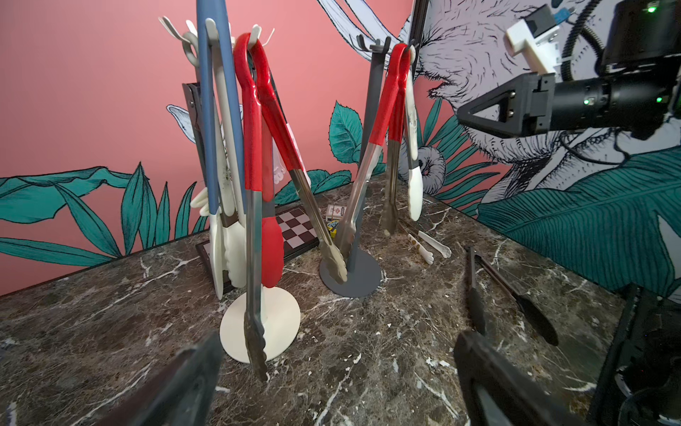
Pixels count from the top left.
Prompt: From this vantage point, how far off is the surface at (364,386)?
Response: I'd say 0.362 metres.

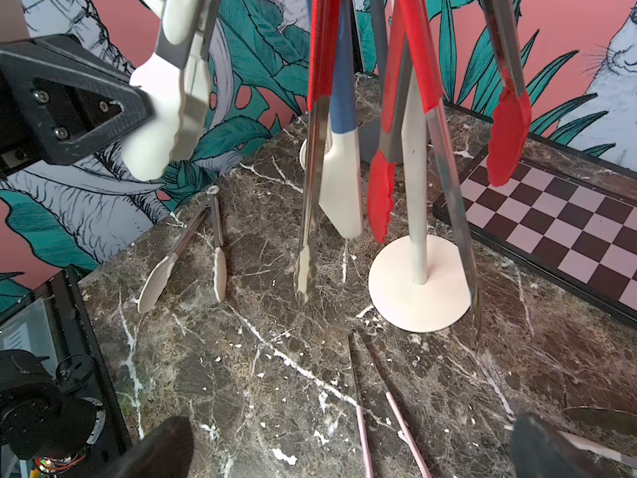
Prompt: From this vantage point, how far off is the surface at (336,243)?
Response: I'd say 0.499 metres.

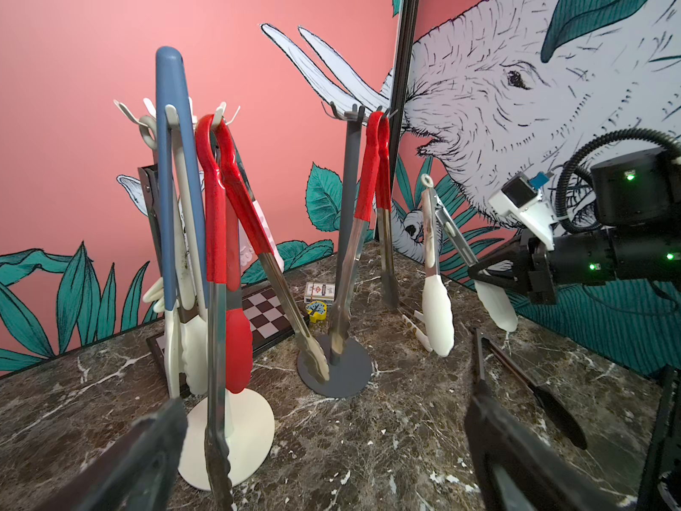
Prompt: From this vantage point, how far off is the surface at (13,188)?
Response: I'd say 0.412 metres.

